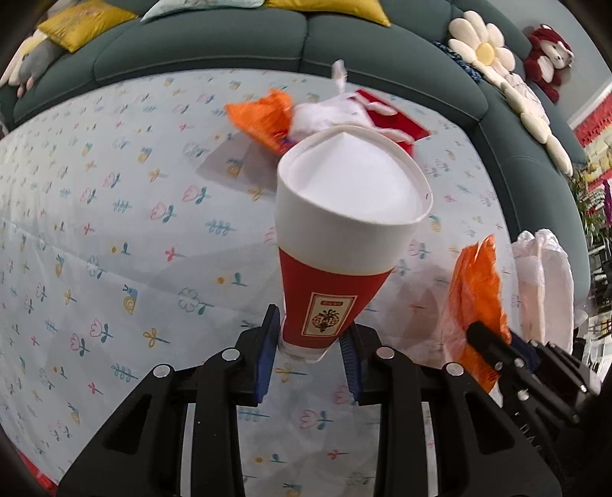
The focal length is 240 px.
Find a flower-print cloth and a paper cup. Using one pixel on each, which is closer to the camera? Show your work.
Flower-print cloth: pixel (139, 252), depth ≈ 14.7 cm
Paper cup: pixel (354, 197), depth ≈ 5.4 cm
Depths: 5.4 < 14.7
Answer: paper cup
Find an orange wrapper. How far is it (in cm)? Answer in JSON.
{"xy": [264, 119], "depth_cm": 18.0}
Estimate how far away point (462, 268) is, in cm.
14.0
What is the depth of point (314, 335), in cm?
8.4
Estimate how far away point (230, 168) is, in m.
0.185
